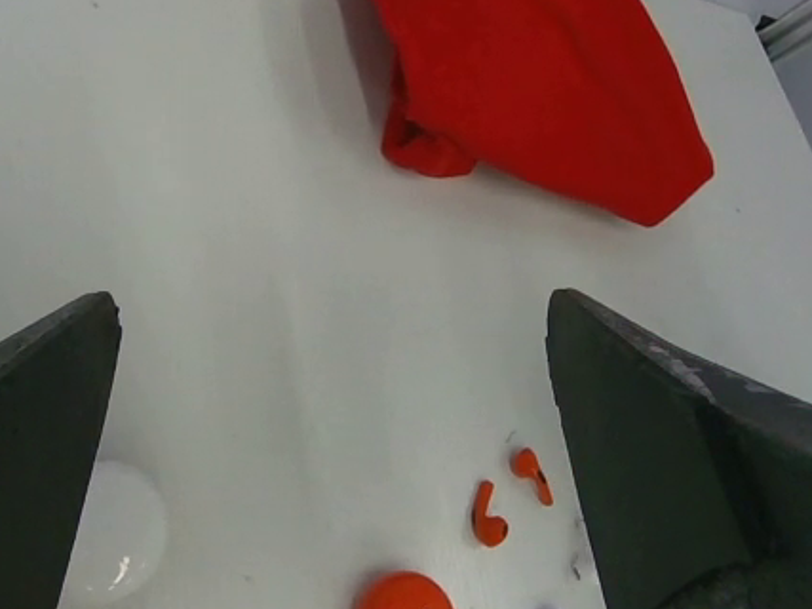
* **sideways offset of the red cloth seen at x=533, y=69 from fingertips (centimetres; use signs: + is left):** -12
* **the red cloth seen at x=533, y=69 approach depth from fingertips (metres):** 0.27
